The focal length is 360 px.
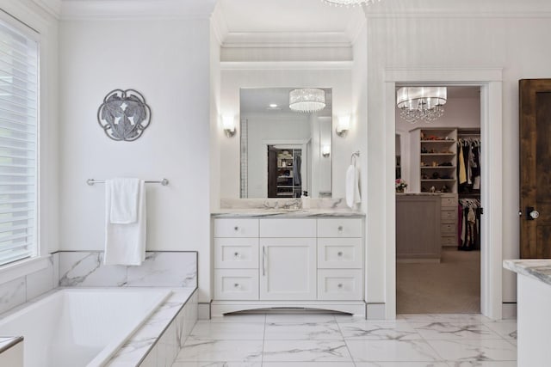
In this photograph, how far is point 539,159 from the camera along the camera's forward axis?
291cm

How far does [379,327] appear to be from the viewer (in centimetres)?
282

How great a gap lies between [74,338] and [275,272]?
153 centimetres

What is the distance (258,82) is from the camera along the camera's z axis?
363cm

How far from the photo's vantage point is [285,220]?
304 cm

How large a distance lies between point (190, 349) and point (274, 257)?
97 centimetres

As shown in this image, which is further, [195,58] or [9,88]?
[195,58]

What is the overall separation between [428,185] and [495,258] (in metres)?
3.80

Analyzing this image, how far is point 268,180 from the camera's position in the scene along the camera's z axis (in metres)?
3.63

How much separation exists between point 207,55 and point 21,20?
1.29 metres

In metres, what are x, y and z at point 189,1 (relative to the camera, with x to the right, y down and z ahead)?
(-0.68, -1.46, 2.86)

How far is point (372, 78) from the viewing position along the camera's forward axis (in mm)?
2988

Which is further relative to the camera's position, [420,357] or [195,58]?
[195,58]

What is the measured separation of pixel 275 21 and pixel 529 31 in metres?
2.14

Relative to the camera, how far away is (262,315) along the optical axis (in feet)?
10.1

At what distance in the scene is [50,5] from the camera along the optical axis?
2.76m

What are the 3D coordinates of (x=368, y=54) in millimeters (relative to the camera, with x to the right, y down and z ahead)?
(771, -1075, 2980)

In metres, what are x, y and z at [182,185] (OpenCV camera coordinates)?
(-0.77, 0.01, 2.94)

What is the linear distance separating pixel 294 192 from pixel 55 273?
7.20 feet

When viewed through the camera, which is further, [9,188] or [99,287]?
[99,287]

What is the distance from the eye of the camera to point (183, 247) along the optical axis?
2955 mm
